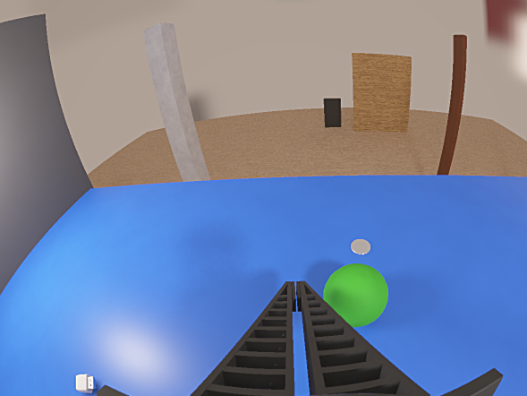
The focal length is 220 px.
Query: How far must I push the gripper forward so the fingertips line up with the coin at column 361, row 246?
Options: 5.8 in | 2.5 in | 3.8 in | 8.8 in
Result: 3.8 in
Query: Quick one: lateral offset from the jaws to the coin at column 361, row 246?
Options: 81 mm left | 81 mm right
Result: 81 mm right
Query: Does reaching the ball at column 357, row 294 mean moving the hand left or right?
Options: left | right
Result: right
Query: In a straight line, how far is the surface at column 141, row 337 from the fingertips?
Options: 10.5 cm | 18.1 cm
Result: 18.1 cm
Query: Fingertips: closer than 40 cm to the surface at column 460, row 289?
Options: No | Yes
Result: Yes
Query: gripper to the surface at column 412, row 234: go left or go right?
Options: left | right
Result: right
